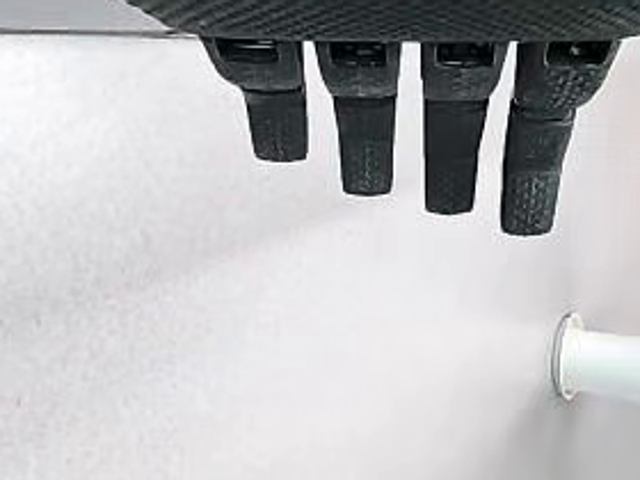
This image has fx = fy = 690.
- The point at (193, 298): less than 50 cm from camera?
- no
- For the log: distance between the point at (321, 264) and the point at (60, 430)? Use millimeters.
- approx. 431 mm
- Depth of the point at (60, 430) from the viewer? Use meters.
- approx. 0.684 m
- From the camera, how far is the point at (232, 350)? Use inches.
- approx. 34.2 in
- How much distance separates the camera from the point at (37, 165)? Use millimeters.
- approx. 664 mm
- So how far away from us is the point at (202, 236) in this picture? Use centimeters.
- approx. 82.4 cm
